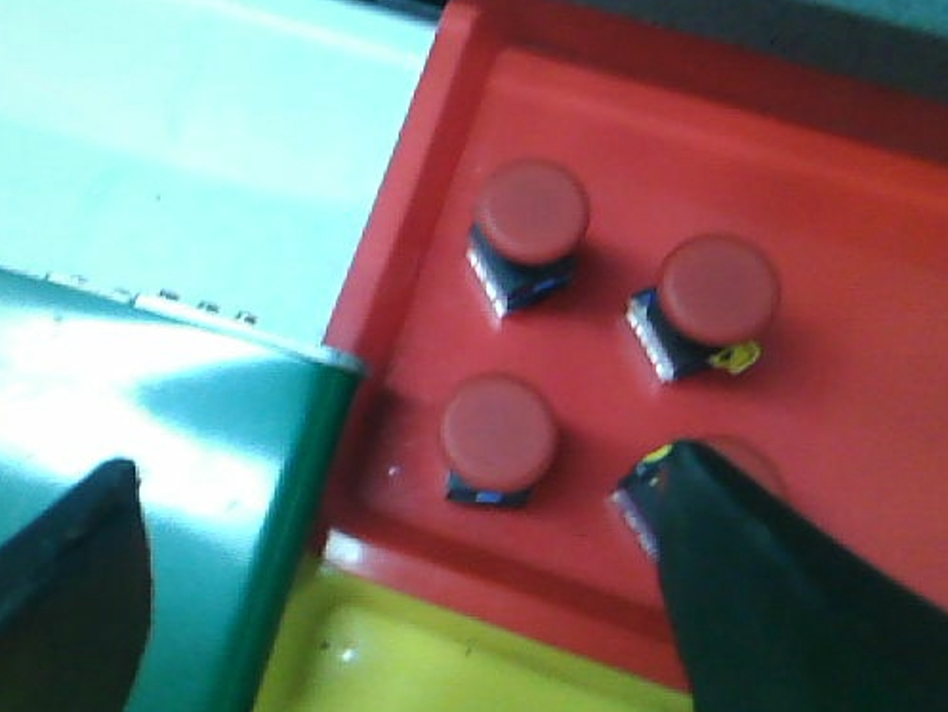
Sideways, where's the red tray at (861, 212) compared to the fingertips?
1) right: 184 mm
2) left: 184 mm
1)
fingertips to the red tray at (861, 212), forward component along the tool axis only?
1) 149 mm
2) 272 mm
2)
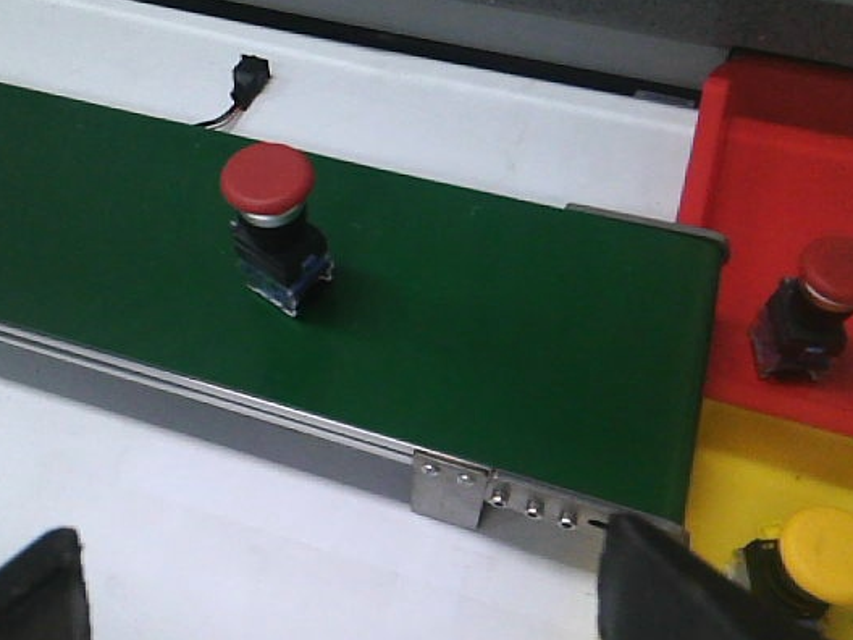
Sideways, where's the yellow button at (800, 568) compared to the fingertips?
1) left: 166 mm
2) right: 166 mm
2)
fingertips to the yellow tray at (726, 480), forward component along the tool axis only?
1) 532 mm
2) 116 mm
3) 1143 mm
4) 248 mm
4)
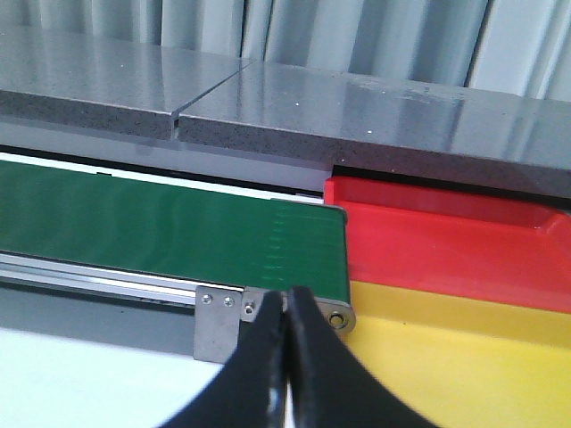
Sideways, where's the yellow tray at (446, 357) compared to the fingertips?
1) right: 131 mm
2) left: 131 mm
1)
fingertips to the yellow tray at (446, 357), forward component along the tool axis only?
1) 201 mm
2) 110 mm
1)
